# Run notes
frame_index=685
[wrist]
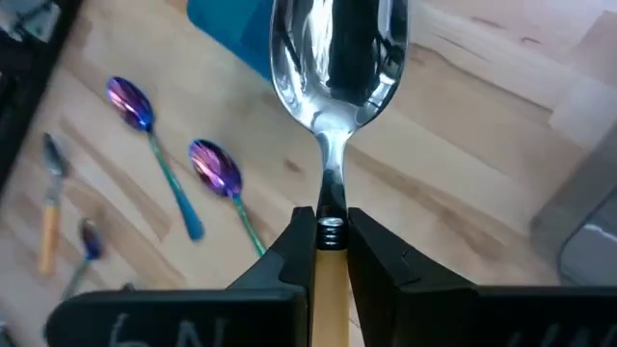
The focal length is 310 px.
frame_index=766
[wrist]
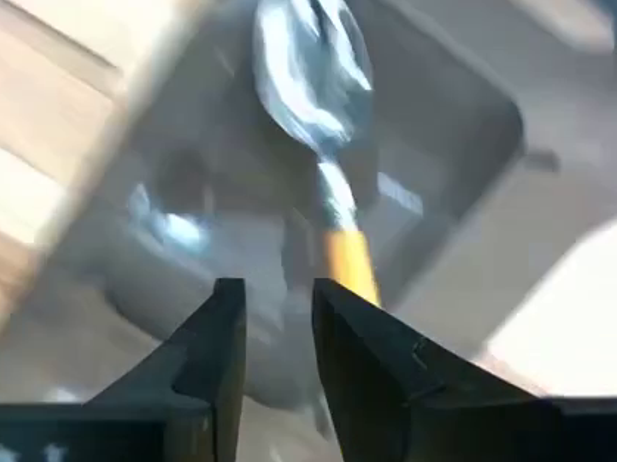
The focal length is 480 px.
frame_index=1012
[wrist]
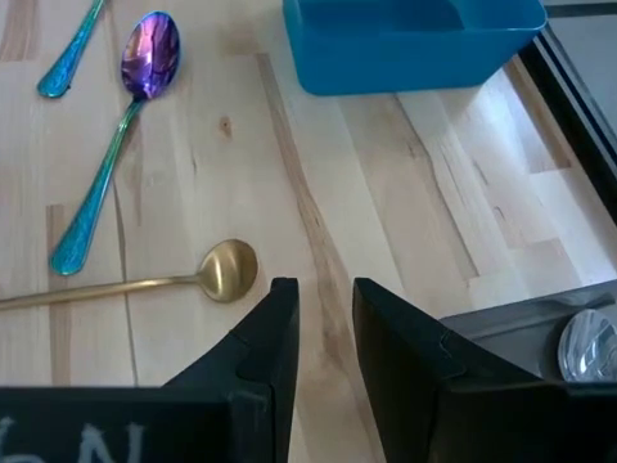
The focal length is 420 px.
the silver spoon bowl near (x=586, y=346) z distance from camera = 27 centimetres
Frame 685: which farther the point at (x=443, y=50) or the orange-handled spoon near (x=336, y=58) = the point at (x=443, y=50)
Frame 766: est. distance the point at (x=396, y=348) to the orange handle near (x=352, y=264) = 11 centimetres
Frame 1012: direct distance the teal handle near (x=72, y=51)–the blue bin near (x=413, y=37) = 26 centimetres
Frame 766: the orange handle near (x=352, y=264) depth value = 18 centimetres
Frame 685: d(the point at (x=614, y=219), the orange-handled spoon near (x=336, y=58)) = 25 centimetres
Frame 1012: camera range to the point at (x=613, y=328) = 28 centimetres
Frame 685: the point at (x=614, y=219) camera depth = 22 centimetres
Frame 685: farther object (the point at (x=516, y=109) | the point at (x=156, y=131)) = the point at (x=156, y=131)
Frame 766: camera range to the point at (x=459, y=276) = 23 centimetres
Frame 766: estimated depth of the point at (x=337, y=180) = 21 centimetres
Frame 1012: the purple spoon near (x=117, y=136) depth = 29 centimetres
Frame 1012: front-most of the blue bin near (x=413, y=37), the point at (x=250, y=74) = the blue bin near (x=413, y=37)
